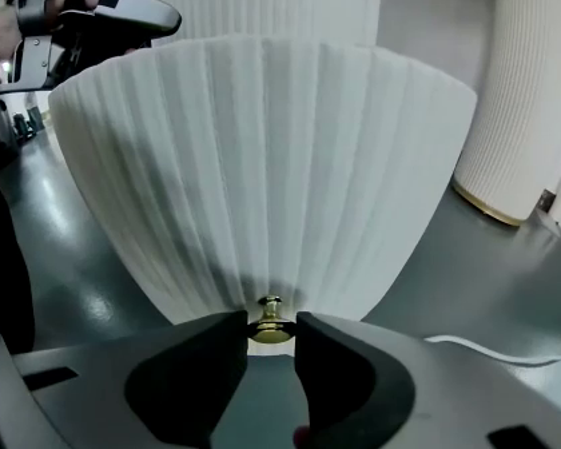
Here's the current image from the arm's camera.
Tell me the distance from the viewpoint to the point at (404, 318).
0.255 m

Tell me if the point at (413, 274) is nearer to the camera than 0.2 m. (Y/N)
N

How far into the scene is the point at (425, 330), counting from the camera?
0.238 m

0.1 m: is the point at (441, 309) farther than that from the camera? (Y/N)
Y

